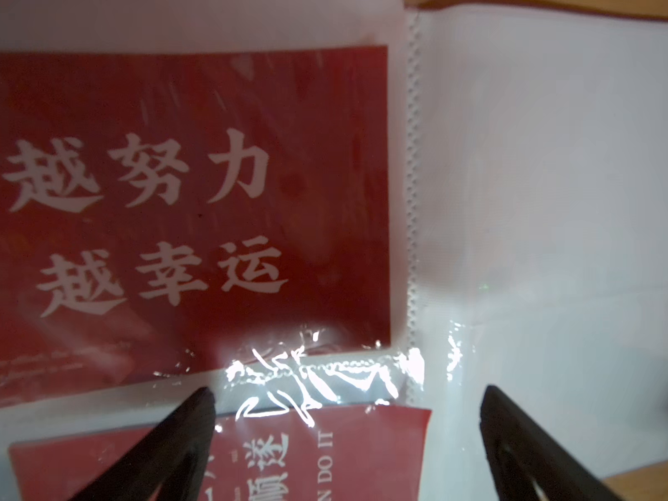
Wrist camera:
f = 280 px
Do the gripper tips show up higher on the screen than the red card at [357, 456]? Yep
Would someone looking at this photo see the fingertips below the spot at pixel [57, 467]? Nope
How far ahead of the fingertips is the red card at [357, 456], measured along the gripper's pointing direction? 2.1 centimetres
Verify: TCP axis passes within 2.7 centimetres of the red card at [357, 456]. Nope
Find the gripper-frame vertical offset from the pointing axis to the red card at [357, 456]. Down: 6.8 centimetres
